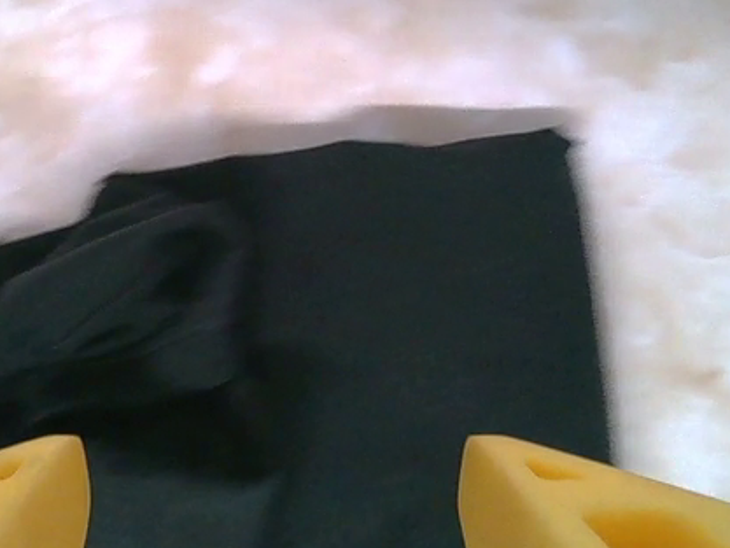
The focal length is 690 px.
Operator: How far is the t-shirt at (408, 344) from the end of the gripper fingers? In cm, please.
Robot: 18.4
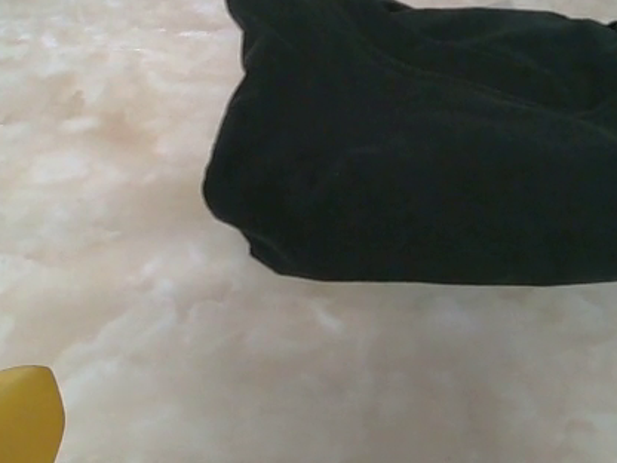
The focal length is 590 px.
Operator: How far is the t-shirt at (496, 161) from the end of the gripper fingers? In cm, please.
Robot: 15.0
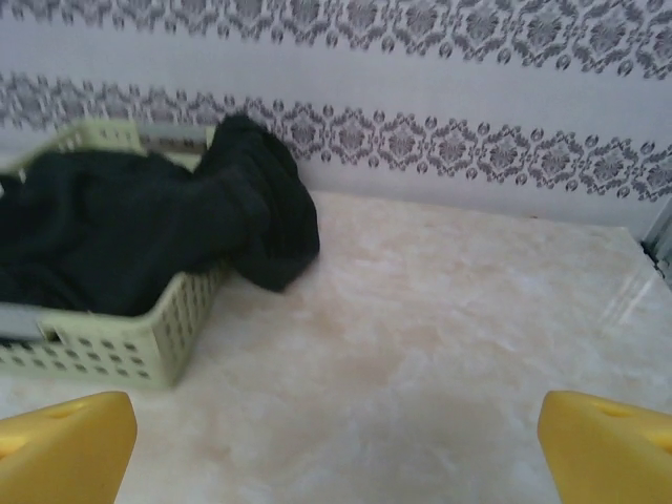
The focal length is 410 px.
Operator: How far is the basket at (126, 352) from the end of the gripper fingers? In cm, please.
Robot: 21.4
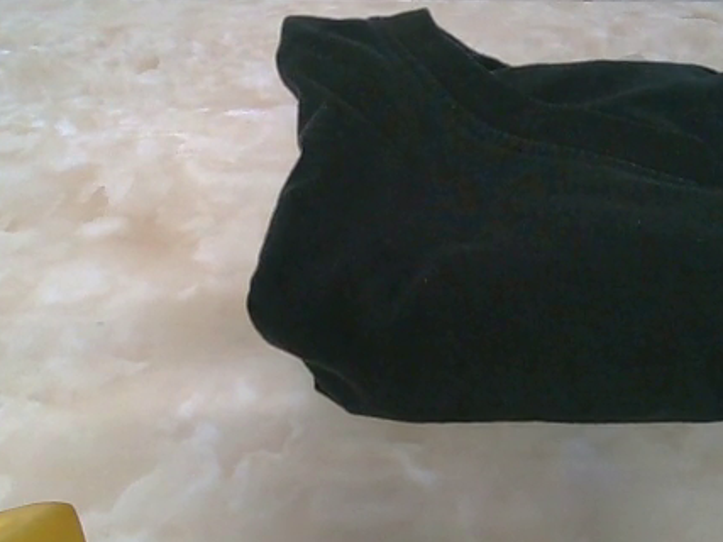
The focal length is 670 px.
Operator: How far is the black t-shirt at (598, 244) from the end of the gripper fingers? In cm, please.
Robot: 12.3
